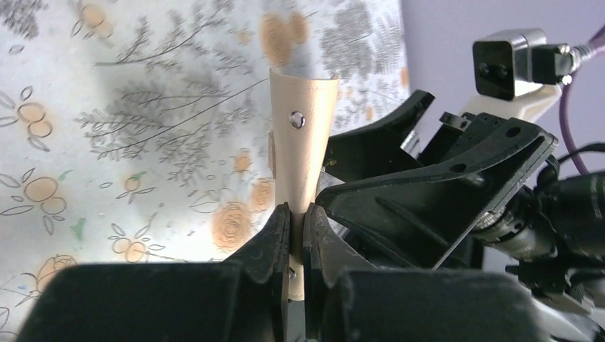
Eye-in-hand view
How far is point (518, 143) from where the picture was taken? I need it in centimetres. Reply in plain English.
Around 15.4 cm.
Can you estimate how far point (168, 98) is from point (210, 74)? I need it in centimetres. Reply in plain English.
Approximately 4.0 cm.
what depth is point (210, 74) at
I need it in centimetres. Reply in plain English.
That's 22.6 cm.
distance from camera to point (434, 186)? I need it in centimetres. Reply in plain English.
The camera is 17.0 cm from point (434, 186).
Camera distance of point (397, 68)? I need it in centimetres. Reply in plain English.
Around 54.3 cm.
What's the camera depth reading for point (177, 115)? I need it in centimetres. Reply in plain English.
I'd estimate 20.5 cm.
